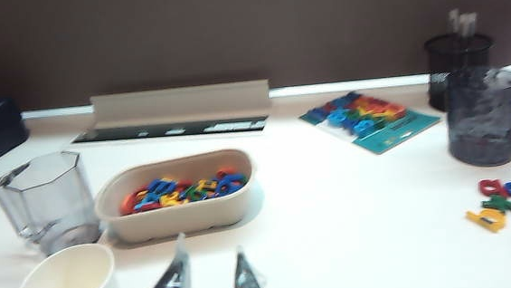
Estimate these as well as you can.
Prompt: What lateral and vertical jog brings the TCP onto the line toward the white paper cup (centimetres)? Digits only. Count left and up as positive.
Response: [+14.1, -23.3]

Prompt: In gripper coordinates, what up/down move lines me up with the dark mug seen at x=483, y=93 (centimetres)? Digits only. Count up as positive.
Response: -14.7

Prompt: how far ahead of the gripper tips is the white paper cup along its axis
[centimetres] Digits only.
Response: 14.9

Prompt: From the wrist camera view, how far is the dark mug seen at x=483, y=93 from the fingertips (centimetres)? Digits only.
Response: 43.8

